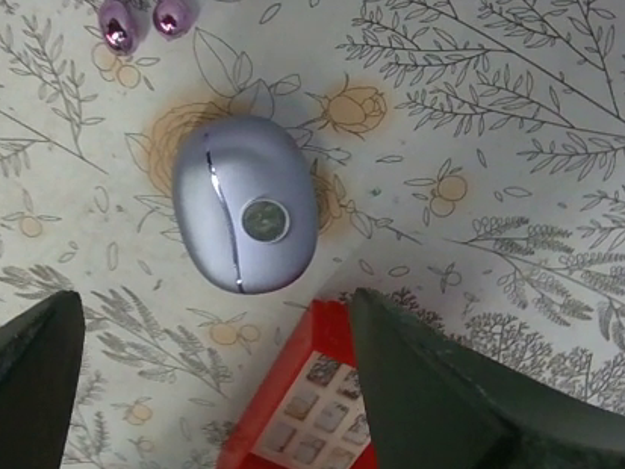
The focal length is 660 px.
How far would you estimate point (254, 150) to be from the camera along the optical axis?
8.19 inches

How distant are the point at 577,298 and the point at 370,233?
0.263ft

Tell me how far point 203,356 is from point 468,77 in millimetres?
150

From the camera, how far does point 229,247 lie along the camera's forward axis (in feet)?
0.716

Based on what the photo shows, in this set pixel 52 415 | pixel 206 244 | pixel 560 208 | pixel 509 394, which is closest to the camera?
pixel 509 394

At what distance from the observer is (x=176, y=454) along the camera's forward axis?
300 millimetres

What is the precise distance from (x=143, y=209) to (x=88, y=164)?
0.087 feet

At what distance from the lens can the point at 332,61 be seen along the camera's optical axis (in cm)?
21.8

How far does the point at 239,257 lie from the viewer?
0.220m

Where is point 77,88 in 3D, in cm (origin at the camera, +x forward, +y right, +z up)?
(22.2, -8.3, 5.2)

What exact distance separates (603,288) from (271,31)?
152 millimetres

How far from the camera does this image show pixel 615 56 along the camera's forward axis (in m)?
0.217

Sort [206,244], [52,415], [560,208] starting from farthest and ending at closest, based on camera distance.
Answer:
[560,208] → [206,244] → [52,415]

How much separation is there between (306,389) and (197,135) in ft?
0.401

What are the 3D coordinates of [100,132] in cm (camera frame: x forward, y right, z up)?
(23.0, -7.7, 3.7)

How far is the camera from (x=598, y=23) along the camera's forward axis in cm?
21.3

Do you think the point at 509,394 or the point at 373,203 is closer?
the point at 509,394

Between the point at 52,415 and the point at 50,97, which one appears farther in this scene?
the point at 50,97

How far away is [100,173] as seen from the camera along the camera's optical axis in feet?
0.778

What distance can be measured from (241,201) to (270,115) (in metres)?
0.035

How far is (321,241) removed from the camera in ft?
0.815

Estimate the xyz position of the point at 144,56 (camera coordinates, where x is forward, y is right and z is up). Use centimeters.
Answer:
(21.8, -5.8, 6.1)
